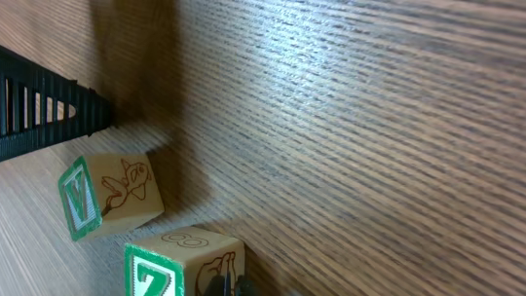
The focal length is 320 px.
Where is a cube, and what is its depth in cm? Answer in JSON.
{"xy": [110, 196], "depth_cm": 12.4}
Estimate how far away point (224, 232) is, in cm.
11.9
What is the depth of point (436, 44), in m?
0.074
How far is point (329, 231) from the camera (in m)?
0.094
